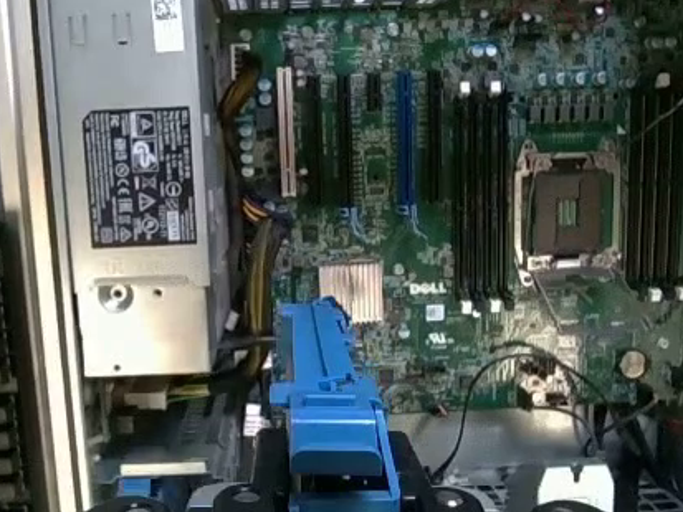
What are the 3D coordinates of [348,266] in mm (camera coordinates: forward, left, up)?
(461, -4, -8)

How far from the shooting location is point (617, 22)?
0.468 meters

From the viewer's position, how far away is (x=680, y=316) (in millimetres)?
502

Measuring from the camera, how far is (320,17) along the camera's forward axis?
0.445m

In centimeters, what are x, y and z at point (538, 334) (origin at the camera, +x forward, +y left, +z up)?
(49.1, -14.3, -5.8)

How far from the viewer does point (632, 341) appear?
500 millimetres

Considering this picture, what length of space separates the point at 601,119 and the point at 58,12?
1.176 ft

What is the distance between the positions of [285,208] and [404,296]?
0.107 m

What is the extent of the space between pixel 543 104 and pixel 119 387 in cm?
33.8

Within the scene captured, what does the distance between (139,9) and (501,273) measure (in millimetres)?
304

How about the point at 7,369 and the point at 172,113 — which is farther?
the point at 7,369

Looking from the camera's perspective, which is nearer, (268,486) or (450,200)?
(268,486)

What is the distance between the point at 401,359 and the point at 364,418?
0.361 m

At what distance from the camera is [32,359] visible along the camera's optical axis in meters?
0.469

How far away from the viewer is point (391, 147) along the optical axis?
461 mm

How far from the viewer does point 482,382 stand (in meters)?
0.491

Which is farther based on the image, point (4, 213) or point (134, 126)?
point (4, 213)

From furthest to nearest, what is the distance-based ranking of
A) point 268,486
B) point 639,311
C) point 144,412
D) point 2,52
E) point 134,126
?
1. point 639,311
2. point 2,52
3. point 144,412
4. point 134,126
5. point 268,486

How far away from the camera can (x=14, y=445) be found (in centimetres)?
44.5

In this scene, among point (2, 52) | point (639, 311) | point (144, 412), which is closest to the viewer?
point (144, 412)

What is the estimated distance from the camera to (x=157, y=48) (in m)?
0.294

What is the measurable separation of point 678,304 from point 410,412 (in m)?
0.213

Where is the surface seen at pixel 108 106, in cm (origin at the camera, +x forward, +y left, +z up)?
(29.5, 10.8, 7.0)
